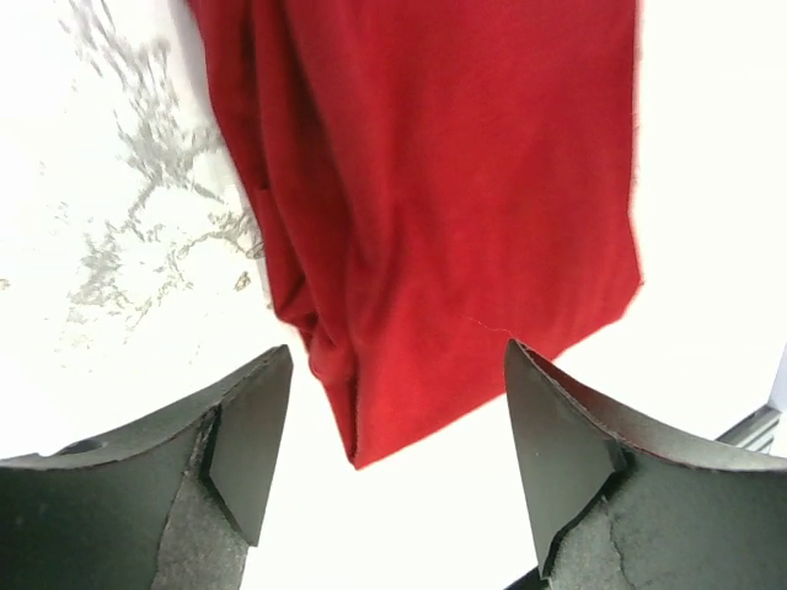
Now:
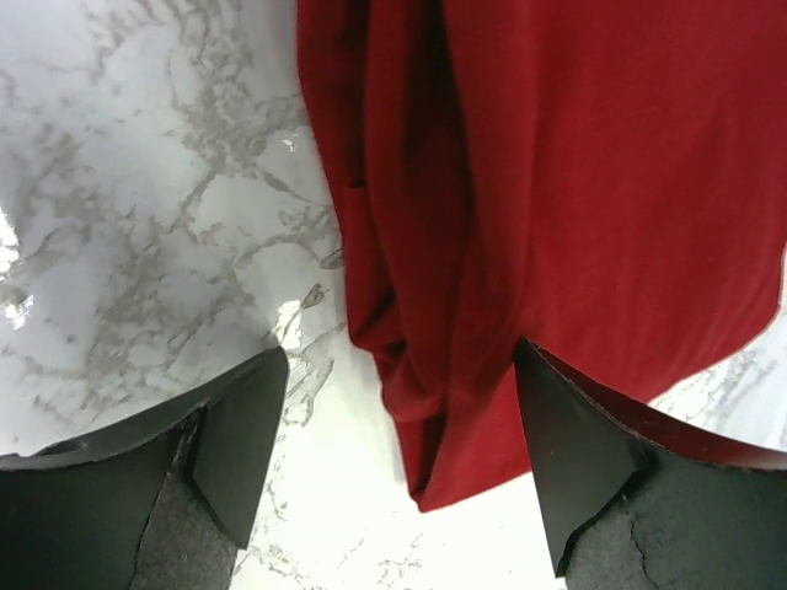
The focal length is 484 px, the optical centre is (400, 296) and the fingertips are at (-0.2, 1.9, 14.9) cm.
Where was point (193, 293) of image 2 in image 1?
[143, 280]
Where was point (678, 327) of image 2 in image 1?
[552, 293]
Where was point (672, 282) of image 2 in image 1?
[541, 256]
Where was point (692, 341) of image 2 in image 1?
[568, 305]
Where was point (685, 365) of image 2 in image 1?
[568, 327]
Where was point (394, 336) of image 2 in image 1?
[307, 309]
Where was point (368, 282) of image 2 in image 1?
[285, 266]
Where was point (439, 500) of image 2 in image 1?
[369, 457]
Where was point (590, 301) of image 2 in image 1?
[464, 270]
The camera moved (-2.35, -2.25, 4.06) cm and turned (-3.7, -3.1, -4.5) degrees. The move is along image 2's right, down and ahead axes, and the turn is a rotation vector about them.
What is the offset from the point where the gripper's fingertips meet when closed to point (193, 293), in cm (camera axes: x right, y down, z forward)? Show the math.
Same point in image 1: (143, 280)
Lens distortion: small
With the camera's turn undone = (143, 280) rotated by (3.7, 3.1, 4.5) degrees = (178, 231)
Disparity in y = 231 − 293 = -62 px
Pixels from centre = 231 − 296 = -65 px
Depth = (focal length × move down − pixels from centre × move ahead) / disparity = (484 × (-2.25) − (-65) × 4.06) / (-62) = (-1089 − (-263.9)) / (-62) = -825.1 / (-62) = 13.3 cm
Right of the camera = (x − centre x) × depth / focal length = (193 − 400) × 13.3 / 484 = -5.7 cm
Down from the camera = (y − centre y) × depth / focal length = (293 − 296) × 13.3 / 484 = -0.1 cm
From the fingertips = (right, down, depth) − fingertips = (-5.7, -0.1, 13.3) − (-0.2, 1.9, 14.9) = (-5.5, -2.0, -1.6) cm
Between the fingers? no
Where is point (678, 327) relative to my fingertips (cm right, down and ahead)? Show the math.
Same point in image 1: (552, 293)
Lens distortion: small
With the camera's turn undone = (552, 293) rotated by (3.7, 3.1, 4.5) degrees = (583, 275)
Disparity in x = 583 − 678 = -95 px
Pixels from centre = 583 − 400 = 183 px
Depth = (focal length × move right − pixels from centre × move ahead) / disparity = (484 × (-2.35) − 183 × 4.06) / (-95) = (-1137.4 − 742.98) / (-95) = -1880.38 / (-95) = 19.8 cm
Right of the camera = (x − centre x) × depth / focal length = (678 − 400) × 19.8 / 484 = 11.4 cm
Down from the camera = (y − centre y) × depth / focal length = (327 − 296) × 19.8 / 484 = 1.3 cm
From the fingertips = (right, down, depth) − fingertips = (11.4, 1.3, 19.8) − (-0.2, 1.9, 14.9) = (11.6, -0.6, 4.9) cm
Between the fingers? no
